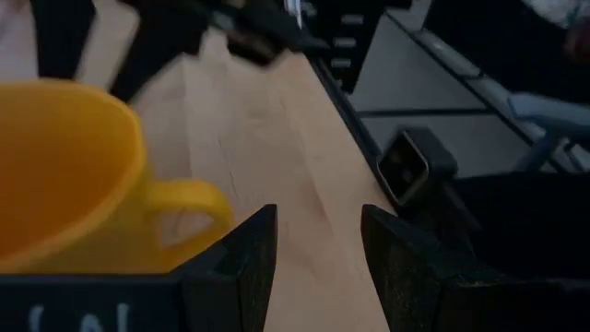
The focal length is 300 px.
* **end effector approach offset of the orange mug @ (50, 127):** 2.3cm
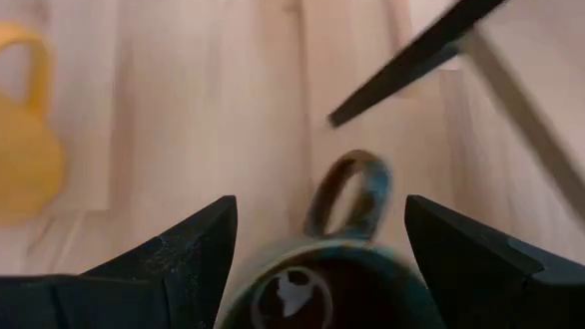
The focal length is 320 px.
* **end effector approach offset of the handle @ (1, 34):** 5.8cm
